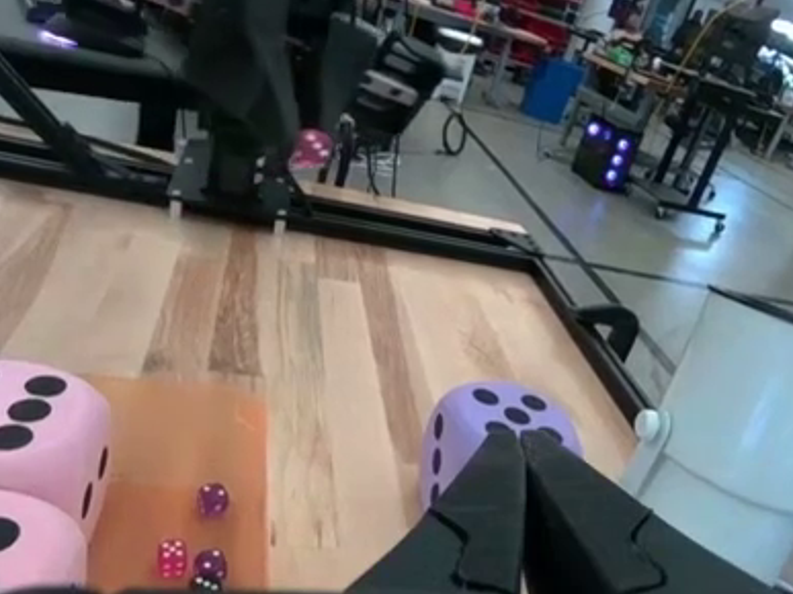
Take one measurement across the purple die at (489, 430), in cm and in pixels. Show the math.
Actual span ≈ 9.1 cm
Edges: (422, 453), (558, 407)
Apparent span = √((558 - 422)² + (453 - 407)²) = 144 px
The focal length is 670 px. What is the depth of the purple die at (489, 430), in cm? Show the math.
Distance from the camera = focal length · actual span / apparent span = 670 · 9.1 / 144 = 42.3 cm
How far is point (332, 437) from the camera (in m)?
0.468
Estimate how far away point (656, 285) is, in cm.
355.6
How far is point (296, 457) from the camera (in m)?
0.438
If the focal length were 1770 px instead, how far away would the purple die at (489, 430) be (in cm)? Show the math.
Distance from the camera = focal length · actual span / apparent span = 1770 · 9.1 / 144 = 111.9 cm
